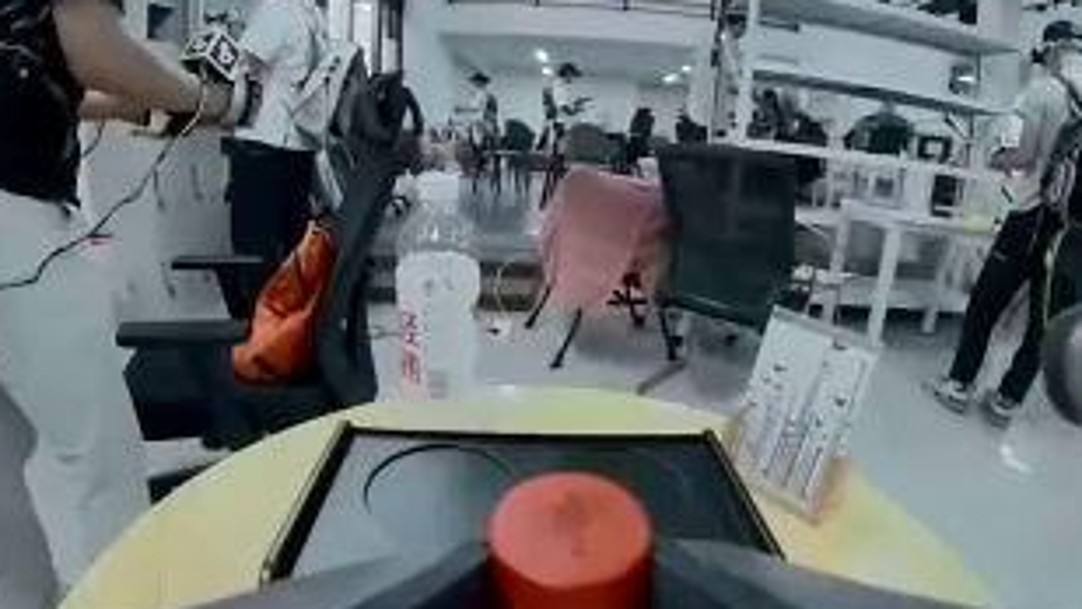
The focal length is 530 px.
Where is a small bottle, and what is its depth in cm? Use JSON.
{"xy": [435, 274], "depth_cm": 36.6}
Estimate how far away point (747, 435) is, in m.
0.411
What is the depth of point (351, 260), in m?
1.045
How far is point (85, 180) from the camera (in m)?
2.012
